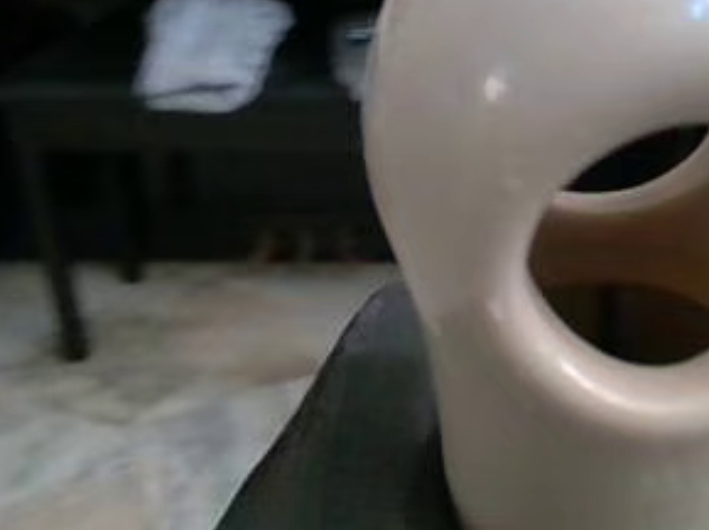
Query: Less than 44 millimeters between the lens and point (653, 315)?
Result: no
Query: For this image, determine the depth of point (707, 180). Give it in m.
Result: 0.061 meters
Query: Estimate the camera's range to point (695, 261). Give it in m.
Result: 0.063 meters
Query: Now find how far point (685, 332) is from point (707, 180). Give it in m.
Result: 0.011 meters
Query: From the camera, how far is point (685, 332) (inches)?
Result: 2.6 inches
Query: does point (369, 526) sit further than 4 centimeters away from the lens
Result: yes
